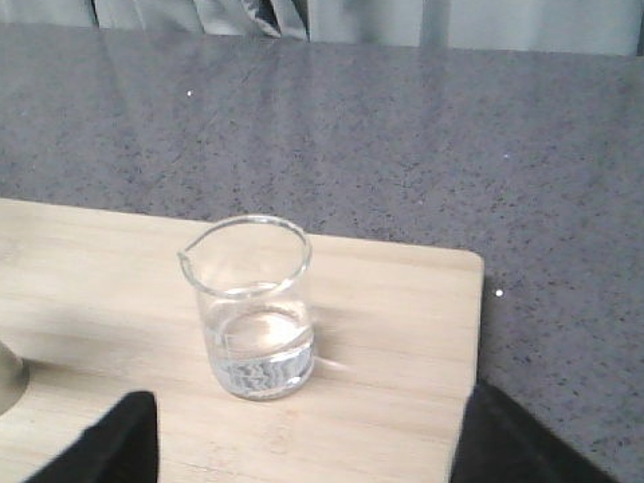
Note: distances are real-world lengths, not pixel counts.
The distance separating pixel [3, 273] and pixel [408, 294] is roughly 207 millimeters.
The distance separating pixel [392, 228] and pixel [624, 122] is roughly 212 millimeters.
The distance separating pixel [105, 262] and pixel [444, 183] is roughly 214 millimeters.
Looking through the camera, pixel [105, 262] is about 342 millimeters away.
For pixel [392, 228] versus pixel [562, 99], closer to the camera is pixel [392, 228].
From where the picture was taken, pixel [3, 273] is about 339 millimeters away.
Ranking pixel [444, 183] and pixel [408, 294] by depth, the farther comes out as pixel [444, 183].
